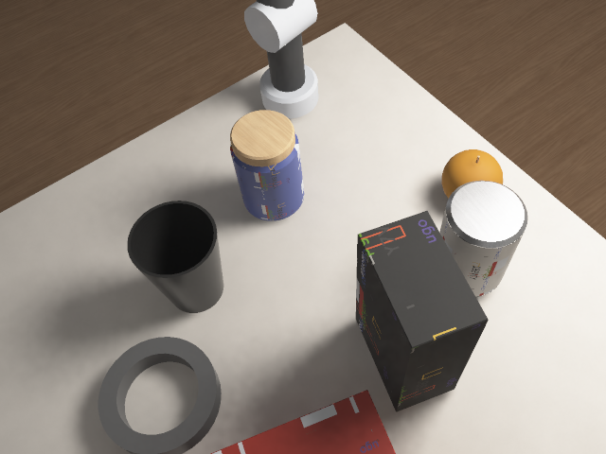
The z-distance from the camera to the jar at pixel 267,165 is 60.0 cm.
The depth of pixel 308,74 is 75.8 cm.
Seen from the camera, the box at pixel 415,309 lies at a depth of 43.9 cm.
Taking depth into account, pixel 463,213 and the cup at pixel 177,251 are 29.1 cm apart.
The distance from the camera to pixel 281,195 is 64.4 cm.
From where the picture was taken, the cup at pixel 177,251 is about 63.4 cm away.
